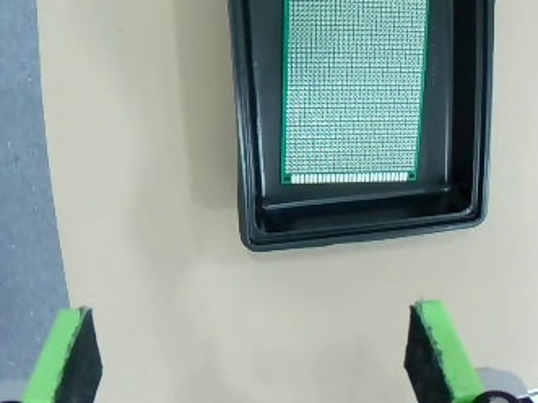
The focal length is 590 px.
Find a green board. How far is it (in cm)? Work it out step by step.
Location: (355, 23)
Edge pixels: (284, 76), (424, 78)
Apparent span = √((424 − 284)² + (78 − 76)²) = 140 px
Actual span ≈ 7.9 cm
Distance = focal length × actual span / apparent span = 590 × 7.9 / 140 = 33.3 cm
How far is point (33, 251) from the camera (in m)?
1.29
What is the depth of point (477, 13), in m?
0.28
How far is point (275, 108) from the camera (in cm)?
31.8
